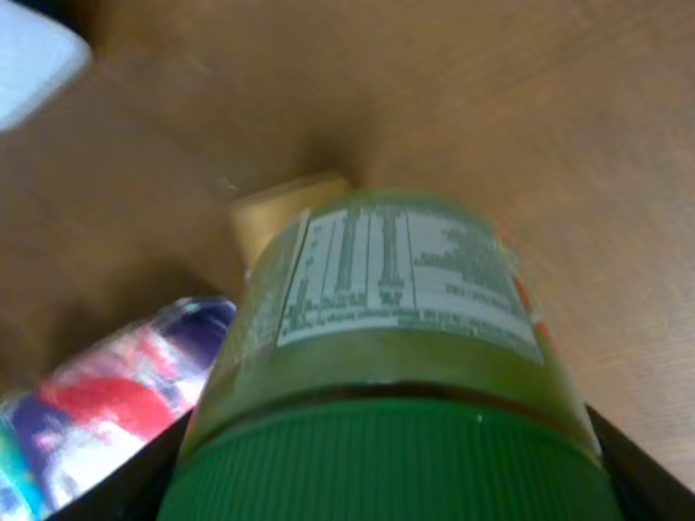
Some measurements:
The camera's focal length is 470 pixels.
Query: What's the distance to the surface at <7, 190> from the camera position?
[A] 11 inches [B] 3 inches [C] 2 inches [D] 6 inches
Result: [A] 11 inches
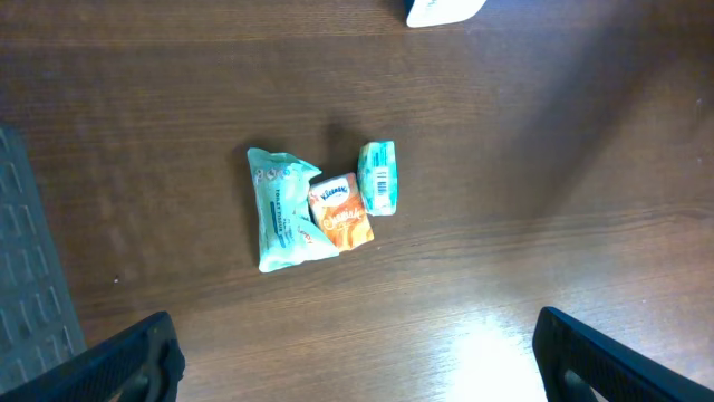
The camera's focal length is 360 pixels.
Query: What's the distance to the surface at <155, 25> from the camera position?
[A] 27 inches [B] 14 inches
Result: [B] 14 inches
